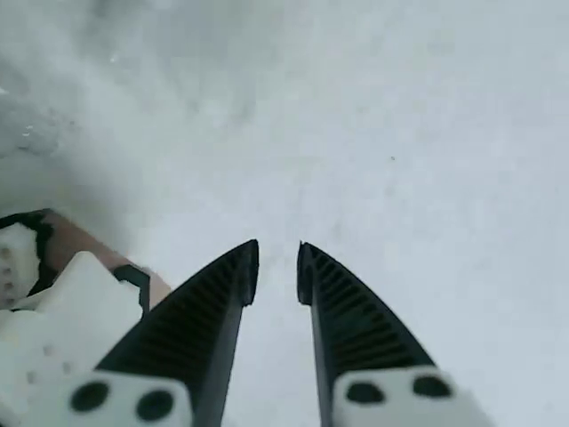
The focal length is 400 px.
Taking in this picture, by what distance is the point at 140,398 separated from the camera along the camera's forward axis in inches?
2.87

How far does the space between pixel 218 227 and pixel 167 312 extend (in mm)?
131

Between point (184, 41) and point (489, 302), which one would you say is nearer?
point (184, 41)

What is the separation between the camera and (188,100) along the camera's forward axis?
202 millimetres

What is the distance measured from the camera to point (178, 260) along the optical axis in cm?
22.8

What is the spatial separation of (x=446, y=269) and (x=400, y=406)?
197 millimetres

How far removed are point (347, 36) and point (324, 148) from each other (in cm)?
5.8

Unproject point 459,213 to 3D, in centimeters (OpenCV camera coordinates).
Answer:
(9.9, 0.0, 23.9)

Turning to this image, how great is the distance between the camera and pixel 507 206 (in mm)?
241

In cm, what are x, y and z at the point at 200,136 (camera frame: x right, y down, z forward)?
(-4.9, -4.0, 21.0)

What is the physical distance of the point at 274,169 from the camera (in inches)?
8.87

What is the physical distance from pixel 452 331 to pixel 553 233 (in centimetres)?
9.0

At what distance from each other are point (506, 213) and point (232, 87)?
0.579 feet

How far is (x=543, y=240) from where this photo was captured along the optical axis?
0.254 m

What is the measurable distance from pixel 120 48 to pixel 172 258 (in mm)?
111

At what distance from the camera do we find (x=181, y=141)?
208mm

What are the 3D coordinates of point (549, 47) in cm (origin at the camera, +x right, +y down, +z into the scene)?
(13.5, -8.7, 21.1)

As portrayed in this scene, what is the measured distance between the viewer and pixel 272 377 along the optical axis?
0.270m

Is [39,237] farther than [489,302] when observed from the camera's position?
No

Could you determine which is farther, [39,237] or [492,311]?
[492,311]

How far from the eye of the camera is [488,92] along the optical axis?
8.50 inches
